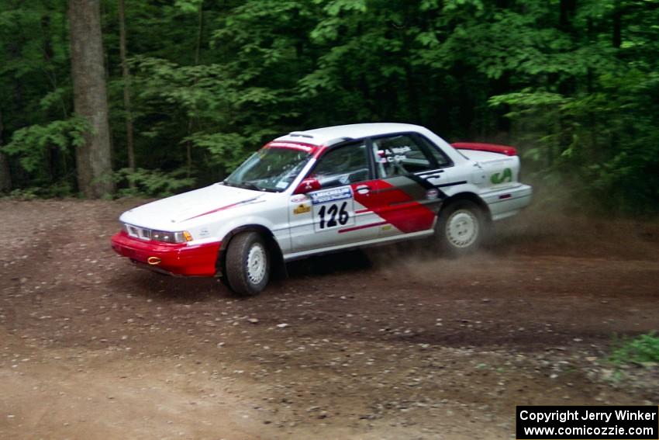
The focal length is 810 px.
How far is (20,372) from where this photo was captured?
7.11 metres

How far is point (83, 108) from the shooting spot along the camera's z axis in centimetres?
1595

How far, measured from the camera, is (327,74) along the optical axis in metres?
14.2

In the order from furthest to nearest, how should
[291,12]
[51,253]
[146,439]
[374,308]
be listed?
1. [291,12]
2. [51,253]
3. [374,308]
4. [146,439]

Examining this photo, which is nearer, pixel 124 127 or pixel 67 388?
pixel 67 388

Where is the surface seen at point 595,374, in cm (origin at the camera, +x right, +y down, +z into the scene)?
(205, 119, 628)

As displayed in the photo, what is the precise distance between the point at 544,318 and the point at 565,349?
867 mm

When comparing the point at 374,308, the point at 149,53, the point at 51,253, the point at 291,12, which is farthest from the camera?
the point at 149,53

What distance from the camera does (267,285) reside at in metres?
9.34

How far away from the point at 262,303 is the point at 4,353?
8.54 feet

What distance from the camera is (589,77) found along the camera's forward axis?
1317cm

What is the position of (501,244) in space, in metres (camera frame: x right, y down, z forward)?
(2.29, 0.32, 10.88)

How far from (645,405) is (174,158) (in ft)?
46.6

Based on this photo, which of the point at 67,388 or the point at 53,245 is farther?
the point at 53,245

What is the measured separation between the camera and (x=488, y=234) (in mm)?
10344

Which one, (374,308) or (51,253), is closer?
(374,308)

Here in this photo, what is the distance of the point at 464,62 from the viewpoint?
13484mm

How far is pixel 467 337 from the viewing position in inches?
289

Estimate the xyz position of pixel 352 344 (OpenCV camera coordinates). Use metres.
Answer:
(0.21, 1.13, 7.39)

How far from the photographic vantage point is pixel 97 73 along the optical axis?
1591cm

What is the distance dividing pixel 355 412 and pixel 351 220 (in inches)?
150

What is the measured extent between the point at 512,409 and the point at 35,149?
524 inches

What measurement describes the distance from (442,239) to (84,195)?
8740 millimetres
